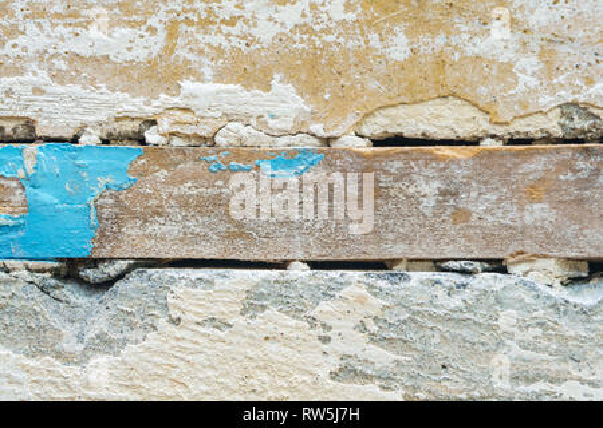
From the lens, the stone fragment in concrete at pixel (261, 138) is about 459 mm away.
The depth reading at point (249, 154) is 454 mm.
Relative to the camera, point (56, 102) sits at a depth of 460 mm.
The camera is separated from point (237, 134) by 458 mm.
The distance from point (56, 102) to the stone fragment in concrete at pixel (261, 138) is 134 mm.
